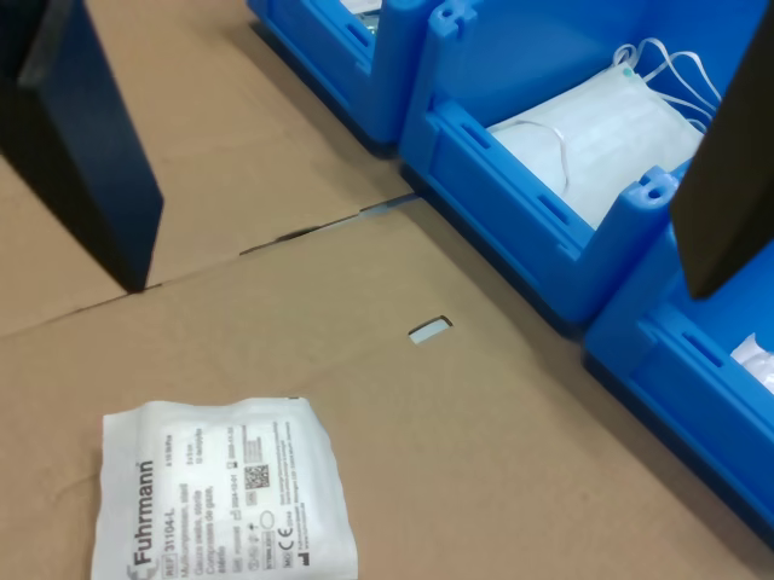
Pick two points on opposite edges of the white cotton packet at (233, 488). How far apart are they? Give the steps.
Real size ≈ 8.3 cm
Endpoints: (100, 488), (342, 488)
Apparent size = 342 - 100 = 242 px
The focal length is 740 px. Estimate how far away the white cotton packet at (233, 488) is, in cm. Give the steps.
Distance from the camera = focal length · real size / apparent size = 740 · 8.3 / 242 = 25.4 cm
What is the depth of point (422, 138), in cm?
41.2
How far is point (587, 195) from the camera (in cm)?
44.3
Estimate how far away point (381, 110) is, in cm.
42.6
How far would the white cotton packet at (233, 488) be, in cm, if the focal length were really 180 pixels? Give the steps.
Distance from the camera = focal length · real size / apparent size = 180 · 8.3 / 242 = 6.2 cm
